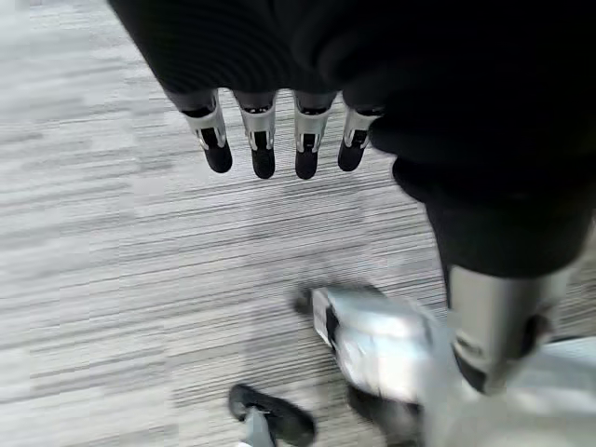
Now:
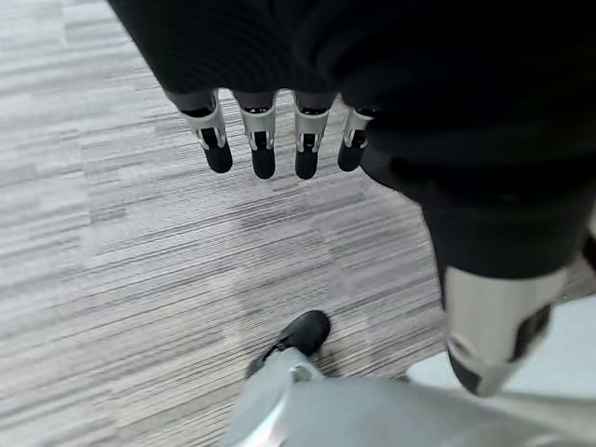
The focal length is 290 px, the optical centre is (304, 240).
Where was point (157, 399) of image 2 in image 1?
[199, 339]
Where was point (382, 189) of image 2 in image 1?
hidden
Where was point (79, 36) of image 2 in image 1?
out of view
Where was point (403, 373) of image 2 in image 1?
hidden
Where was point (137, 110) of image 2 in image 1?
hidden
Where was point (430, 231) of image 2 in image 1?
on the gripper
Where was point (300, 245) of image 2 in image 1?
[337, 221]
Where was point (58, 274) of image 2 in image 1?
[111, 218]
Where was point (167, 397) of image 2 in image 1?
[207, 339]
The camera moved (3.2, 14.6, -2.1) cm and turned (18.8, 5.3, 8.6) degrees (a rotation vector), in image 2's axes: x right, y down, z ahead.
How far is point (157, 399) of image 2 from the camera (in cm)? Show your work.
Match in image 1: (199, 339)
Lens distortion: small
Without the rotation = (199, 339) rotated by (-18.8, -5.3, -8.6) degrees = (170, 494)
Shift in y = 494 - 399 = 95 px
Pixels from centre = 494 - 240 = 254 px
Depth = (focal length × move down - pixels from centre × move ahead) / shift = (290 × 14.6 - 254 × (-2.1)) / 95 = (4234 - (-533.4)) / 95 = 4767.4 / 95 = 50.2 cm
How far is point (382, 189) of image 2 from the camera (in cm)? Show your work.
Match in image 1: hidden, so can't triangulate
Depth by eye ≈ 69.7 cm
